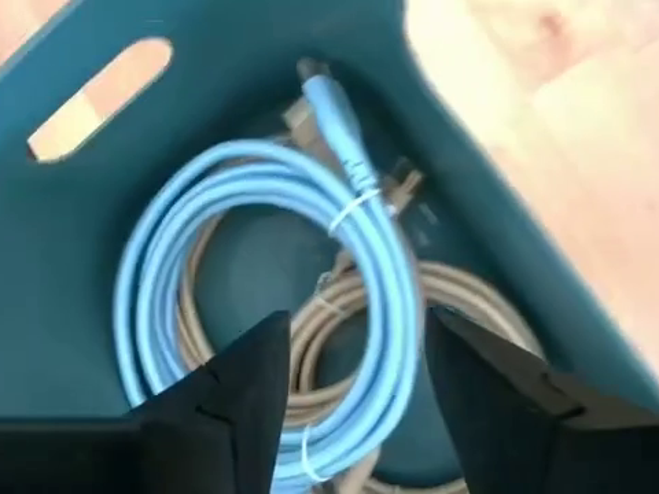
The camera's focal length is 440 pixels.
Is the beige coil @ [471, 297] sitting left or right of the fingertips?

Pretty sure it's right.

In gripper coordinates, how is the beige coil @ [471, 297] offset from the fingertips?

Move the gripper 5.7 centimetres right, 2.9 centimetres down and 7.4 centimetres forward.

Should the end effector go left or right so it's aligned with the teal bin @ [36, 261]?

Going by the photo, left.

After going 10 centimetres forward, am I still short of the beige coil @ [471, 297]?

no

